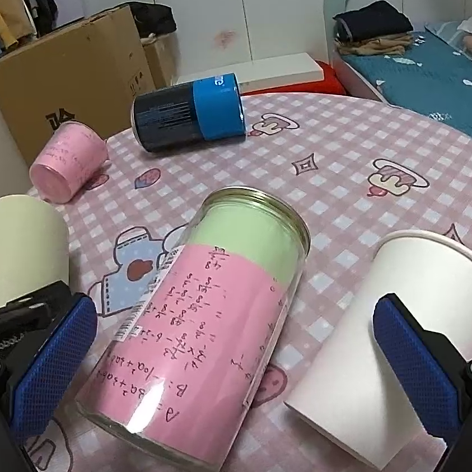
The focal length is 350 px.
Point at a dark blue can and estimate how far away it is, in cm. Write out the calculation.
Location: (197, 112)
Endpoints: (131, 124), (241, 104)
Apparent span = √((241 - 131)² + (124 - 104)²) = 112 px
True span ≈ 11.0 cm
Depth = focal length × true span / apparent span = 350 × 11.0 / 112 = 34.4 cm
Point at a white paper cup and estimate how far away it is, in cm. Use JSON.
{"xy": [350, 395], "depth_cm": 10.0}
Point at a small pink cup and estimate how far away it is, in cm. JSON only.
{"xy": [76, 149], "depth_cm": 32.1}
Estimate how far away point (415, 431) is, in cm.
9.7
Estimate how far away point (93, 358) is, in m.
0.187
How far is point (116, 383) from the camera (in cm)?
10.7
